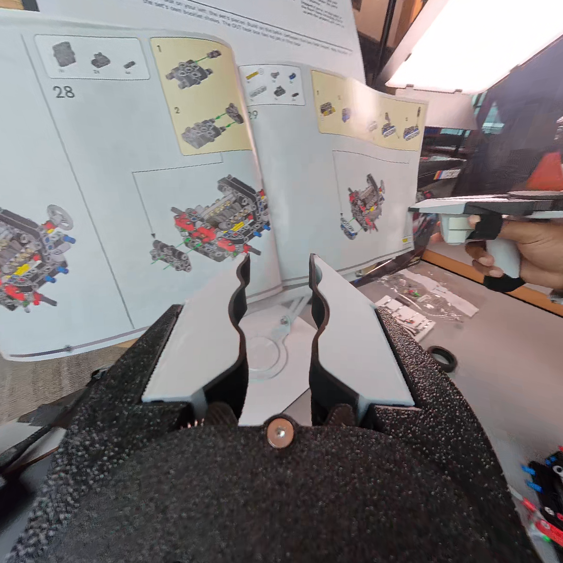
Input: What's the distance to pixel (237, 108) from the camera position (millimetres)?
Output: 179 millimetres.
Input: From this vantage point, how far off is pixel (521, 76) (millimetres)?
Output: 406 millimetres.
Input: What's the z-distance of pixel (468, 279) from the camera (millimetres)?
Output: 607 millimetres.
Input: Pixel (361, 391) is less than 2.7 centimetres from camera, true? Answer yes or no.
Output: No.
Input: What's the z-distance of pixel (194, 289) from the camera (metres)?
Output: 0.176 metres.
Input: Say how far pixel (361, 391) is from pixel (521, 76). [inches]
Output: 25.4 inches.
